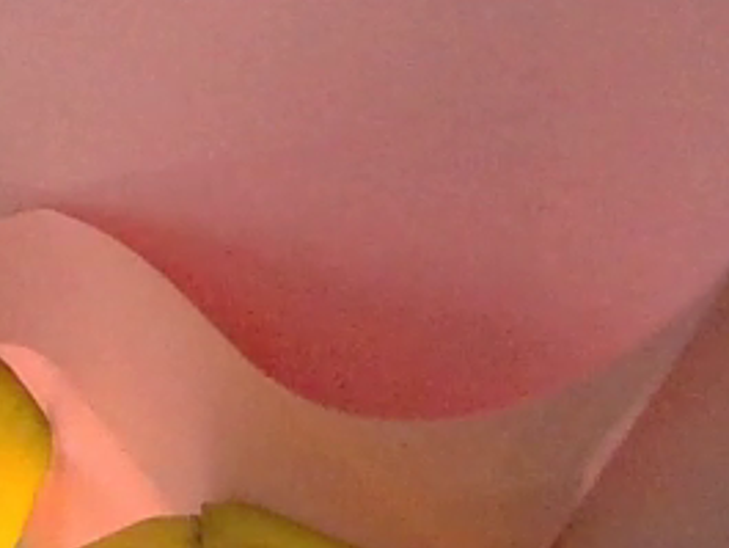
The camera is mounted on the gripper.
So how far is the spot at (290, 28) from the spot at (702, 227)? The real-world distance between the spot at (290, 28) and the spot at (702, 227) is approximately 2.7 cm.
Distance of the spot at (702, 227) from the lens? The spot at (702, 227) has a depth from the camera of 5.6 cm.
The spot at (290, 28) — depth? Measured from the camera, the spot at (290, 28) is 6.8 cm away.
Are the camera and the spot at (136, 122) less than 3 cm apart? No
distance from camera to the spot at (436, 158)? The spot at (436, 158) is at a depth of 6.5 cm.
Depth reading at the spot at (276, 188)? The scene depth at the spot at (276, 188) is 7.4 cm.
Determine whether the spot at (474, 464) is located at a distance greater than 14 cm from the camera. No
